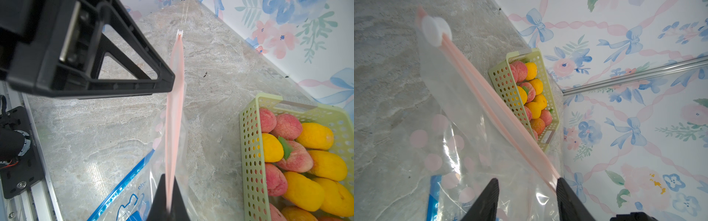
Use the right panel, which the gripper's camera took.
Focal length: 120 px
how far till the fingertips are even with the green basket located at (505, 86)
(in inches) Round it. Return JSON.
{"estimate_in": 10}
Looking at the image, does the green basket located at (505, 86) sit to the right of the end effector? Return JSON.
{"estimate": false}
